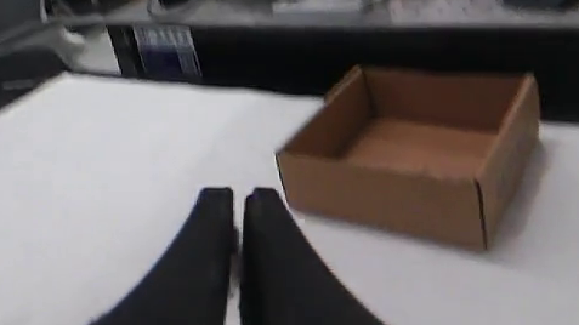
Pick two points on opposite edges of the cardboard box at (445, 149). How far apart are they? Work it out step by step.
Real size ~ 16.9 cm
Edges: (310, 119), (524, 167)
Apparent size = sqrt((524 - 310)**2 + (167 - 119)**2) = 219 px
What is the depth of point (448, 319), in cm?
36.0
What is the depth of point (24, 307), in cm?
48.5
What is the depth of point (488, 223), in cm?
39.2
